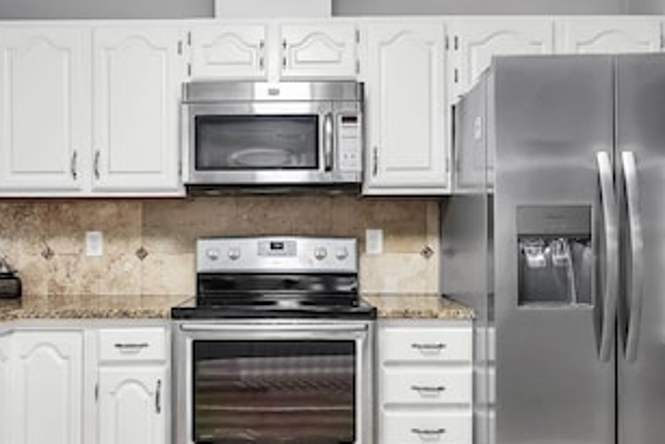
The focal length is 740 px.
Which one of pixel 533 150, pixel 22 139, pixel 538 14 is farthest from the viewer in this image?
pixel 538 14

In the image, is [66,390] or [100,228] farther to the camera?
[100,228]

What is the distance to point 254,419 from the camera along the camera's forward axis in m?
2.80

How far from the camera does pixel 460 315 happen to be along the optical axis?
289 cm

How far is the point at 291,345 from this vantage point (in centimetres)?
282

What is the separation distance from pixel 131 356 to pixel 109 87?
1185mm

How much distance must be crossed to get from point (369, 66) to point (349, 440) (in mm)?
1573

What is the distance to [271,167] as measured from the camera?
3.16 m

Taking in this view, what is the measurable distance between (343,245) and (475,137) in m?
0.84

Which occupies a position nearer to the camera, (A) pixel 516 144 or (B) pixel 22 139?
(A) pixel 516 144

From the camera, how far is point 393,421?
2.89 meters

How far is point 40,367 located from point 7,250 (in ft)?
2.98

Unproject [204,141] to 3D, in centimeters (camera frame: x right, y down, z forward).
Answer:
(-55, -34, 317)

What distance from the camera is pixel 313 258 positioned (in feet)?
11.1

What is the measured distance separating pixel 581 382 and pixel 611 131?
0.85 metres

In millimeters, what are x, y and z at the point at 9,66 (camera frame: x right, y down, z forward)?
(-1411, -678, 3184)

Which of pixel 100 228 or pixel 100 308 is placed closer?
pixel 100 308

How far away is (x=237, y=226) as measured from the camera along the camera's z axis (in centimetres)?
353

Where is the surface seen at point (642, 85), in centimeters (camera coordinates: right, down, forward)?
(103, -45, 259)

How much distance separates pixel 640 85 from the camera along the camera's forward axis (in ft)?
8.50

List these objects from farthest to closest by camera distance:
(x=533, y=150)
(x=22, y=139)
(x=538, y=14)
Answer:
(x=538, y=14), (x=22, y=139), (x=533, y=150)

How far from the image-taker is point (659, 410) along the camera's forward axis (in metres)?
2.56

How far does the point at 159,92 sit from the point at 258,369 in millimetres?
1294
